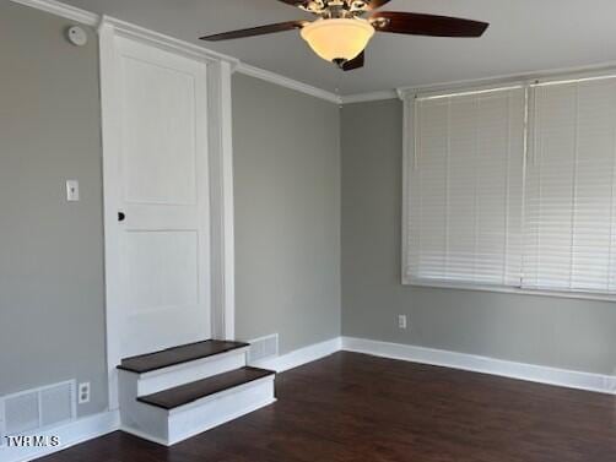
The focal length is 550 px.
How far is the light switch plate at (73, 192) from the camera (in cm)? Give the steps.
Edges: (71, 180), (73, 201)
Actual span ≈ 12.2 cm
Span in the image = √((73 − 71)² + (201 − 180)²) = 21 px
Distance = focal length × actual span ÷ span in the image = 550 × 12.2 ÷ 21 = 319.5 cm
